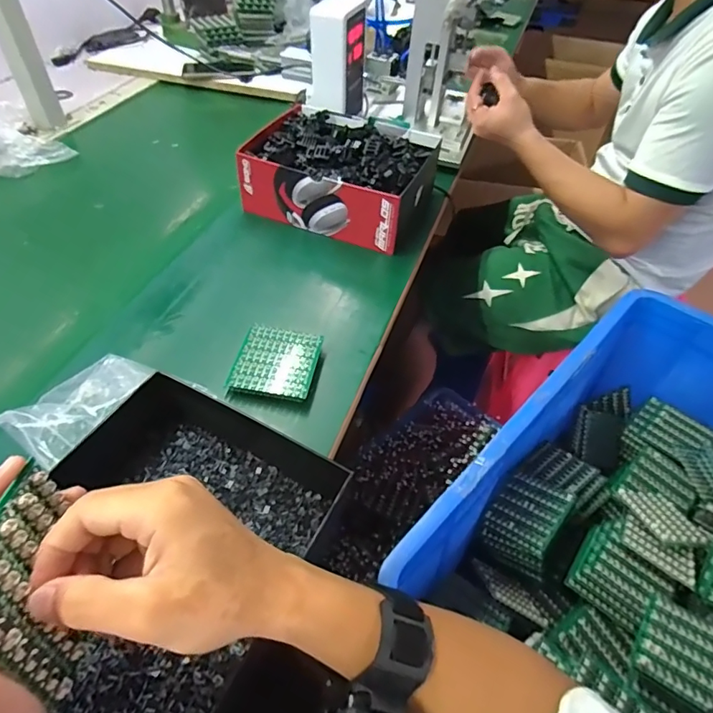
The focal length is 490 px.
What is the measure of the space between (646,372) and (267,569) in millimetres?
738

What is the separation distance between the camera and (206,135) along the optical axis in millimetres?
1017

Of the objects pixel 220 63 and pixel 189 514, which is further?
pixel 220 63

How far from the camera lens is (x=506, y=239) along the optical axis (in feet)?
3.527

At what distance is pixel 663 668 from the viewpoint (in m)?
0.429

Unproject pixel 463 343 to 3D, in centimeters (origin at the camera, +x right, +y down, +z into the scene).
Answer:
(22.7, -2.7, 103.8)

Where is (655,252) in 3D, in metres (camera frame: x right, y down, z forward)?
(0.506, -0.177, 0.826)

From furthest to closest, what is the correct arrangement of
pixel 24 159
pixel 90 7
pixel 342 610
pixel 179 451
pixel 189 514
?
pixel 90 7 > pixel 24 159 > pixel 179 451 > pixel 342 610 > pixel 189 514

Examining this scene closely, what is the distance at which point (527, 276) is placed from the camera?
908mm

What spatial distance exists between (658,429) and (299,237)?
588mm

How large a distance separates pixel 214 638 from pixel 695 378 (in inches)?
30.52

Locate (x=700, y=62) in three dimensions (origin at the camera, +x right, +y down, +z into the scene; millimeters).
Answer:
(437, -373, 619)

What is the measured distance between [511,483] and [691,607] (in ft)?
0.763

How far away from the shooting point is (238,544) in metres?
0.237

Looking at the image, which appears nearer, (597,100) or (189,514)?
(189,514)

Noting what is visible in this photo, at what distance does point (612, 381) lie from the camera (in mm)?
806

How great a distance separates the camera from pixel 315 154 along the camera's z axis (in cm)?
66.8

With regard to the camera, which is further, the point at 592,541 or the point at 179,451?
the point at 592,541

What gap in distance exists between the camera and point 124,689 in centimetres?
30.0

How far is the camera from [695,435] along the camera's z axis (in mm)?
685

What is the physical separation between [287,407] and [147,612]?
11.71 inches

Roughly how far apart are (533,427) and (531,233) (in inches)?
21.88

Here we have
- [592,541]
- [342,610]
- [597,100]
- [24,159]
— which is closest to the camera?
[342,610]
